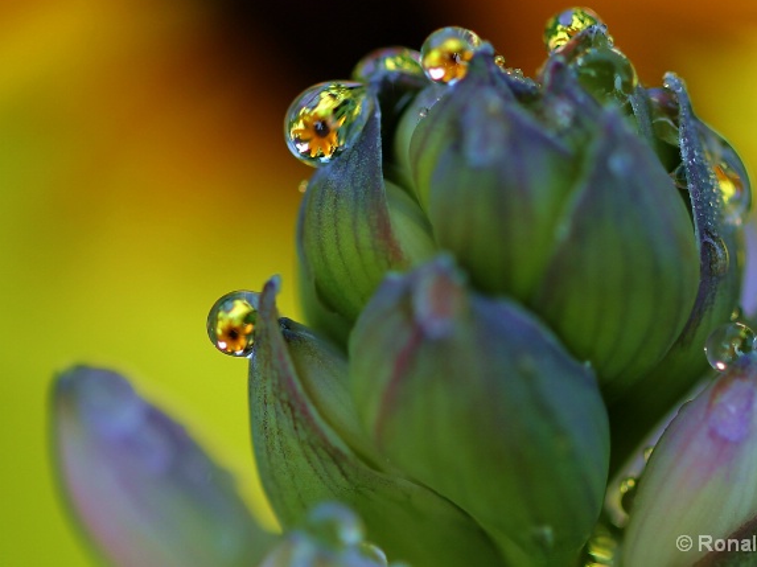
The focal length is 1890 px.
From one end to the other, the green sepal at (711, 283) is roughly 11 mm.
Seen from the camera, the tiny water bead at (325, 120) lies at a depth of 56 mm.
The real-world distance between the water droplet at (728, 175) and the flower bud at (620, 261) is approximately 9 mm.
